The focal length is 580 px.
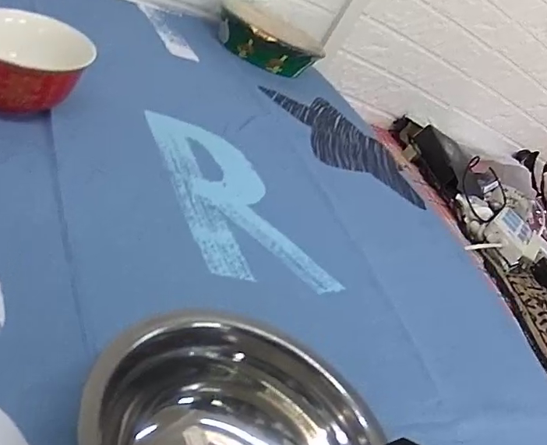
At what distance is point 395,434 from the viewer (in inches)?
13.21

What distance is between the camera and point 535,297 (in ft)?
2.97

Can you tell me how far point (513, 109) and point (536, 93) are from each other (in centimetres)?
7.3

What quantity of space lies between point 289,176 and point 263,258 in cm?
14.7

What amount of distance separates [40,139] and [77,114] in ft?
0.20

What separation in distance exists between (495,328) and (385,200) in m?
0.18

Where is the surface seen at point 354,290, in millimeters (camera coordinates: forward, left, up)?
(440, -62, -51)

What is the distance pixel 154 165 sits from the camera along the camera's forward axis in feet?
1.43

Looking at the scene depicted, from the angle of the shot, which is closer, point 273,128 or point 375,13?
point 273,128

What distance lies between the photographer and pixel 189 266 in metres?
0.36

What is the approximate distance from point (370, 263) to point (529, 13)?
86.3 cm

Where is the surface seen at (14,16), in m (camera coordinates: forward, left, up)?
(0.413, 0.199, 0.172)

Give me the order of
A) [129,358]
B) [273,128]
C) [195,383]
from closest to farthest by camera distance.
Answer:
[129,358]
[195,383]
[273,128]

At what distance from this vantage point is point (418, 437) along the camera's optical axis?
1.130ft

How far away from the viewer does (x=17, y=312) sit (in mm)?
264

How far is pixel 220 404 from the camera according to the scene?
266mm

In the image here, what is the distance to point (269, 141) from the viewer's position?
1.909 feet

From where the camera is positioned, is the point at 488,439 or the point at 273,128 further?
the point at 273,128

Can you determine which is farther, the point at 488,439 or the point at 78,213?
the point at 488,439

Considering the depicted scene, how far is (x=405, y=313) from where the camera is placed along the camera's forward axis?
1.482 feet

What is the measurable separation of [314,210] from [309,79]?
0.41m

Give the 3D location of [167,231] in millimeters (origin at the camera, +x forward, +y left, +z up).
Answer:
(376, 68, -6)

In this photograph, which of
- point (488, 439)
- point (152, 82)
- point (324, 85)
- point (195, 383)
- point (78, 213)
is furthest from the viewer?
point (324, 85)
